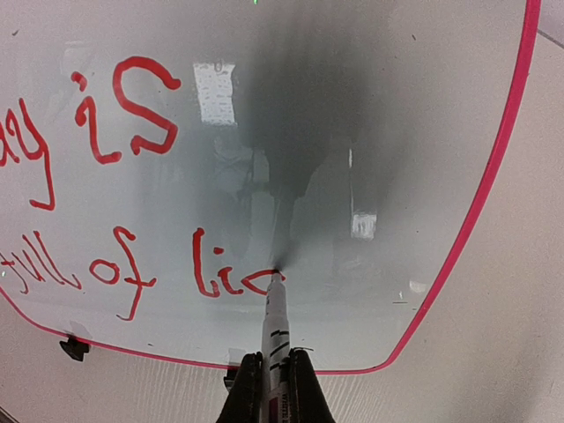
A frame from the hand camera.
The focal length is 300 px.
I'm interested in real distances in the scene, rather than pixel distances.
* **spatial distance pixel [403, 337] to pixel [385, 342]:** 0.5 in
* **farther object (pixel [73, 143] | pixel [403, 337]):** Pixel [403, 337]
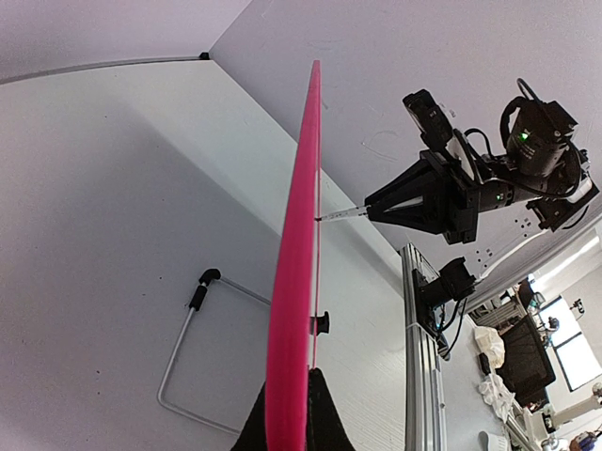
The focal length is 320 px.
* **spatial distance pixel [387, 152] to pixel [207, 151]:** 17.7 in
* **farther object (pixel [23, 182] | pixel [296, 85]):** Pixel [296, 85]
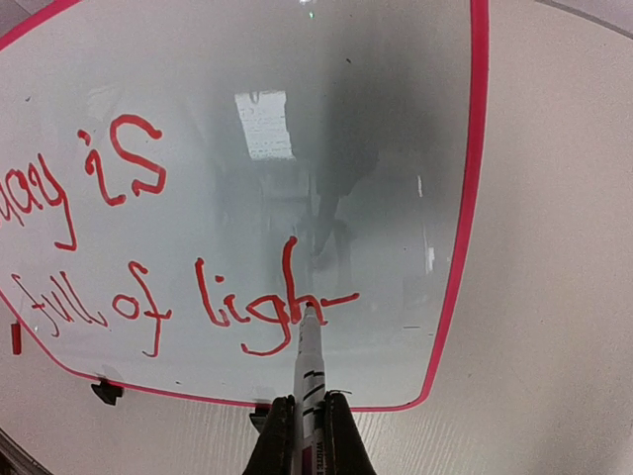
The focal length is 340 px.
* **spatial distance pixel [297, 57] to pixel [202, 412]:** 11.4 in
* **farther object (pixel [202, 412] | pixel [272, 158]):** Pixel [202, 412]
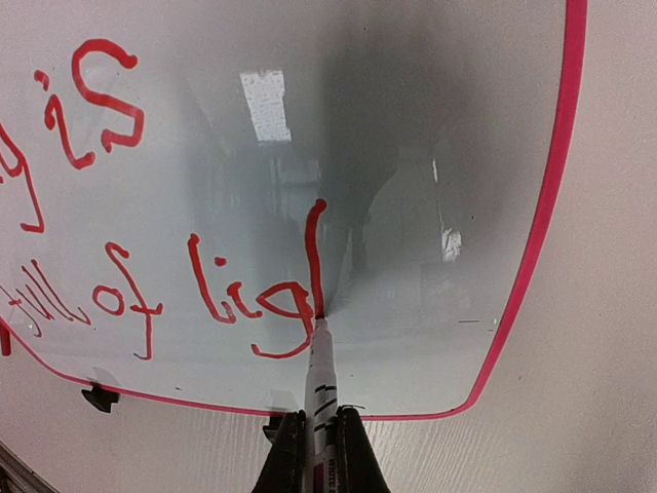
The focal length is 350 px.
* **spatial distance pixel [296, 12] to pixel [163, 219]:** 3.2 in
* **farther object (pixel [279, 441] | pixel [163, 219]):** Pixel [163, 219]
